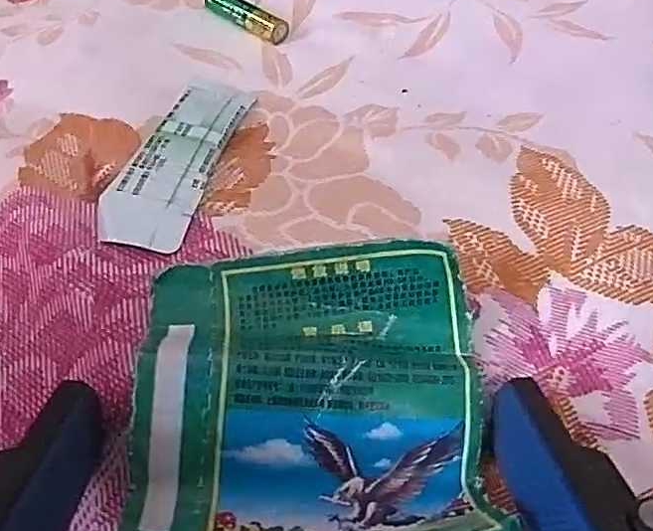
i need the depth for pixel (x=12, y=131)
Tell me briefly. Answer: The camera is separated from pixel (x=12, y=131) by 168 mm.
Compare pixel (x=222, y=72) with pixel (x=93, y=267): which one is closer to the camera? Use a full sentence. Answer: For pixel (x=222, y=72) versus pixel (x=93, y=267), closer to the camera is pixel (x=93, y=267).
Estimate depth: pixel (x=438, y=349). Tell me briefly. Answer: The z-distance from the camera to pixel (x=438, y=349) is 125 mm.
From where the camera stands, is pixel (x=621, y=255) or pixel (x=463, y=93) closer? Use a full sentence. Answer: Of pixel (x=463, y=93) and pixel (x=621, y=255), the one nearer the lens is pixel (x=621, y=255).
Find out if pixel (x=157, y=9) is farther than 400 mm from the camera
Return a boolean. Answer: False
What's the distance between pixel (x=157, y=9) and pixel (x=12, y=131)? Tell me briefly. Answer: Between pixel (x=157, y=9) and pixel (x=12, y=131), the distance is 97 mm.
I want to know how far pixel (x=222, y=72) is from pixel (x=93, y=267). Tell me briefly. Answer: distance from pixel (x=222, y=72) to pixel (x=93, y=267) is roughly 101 mm
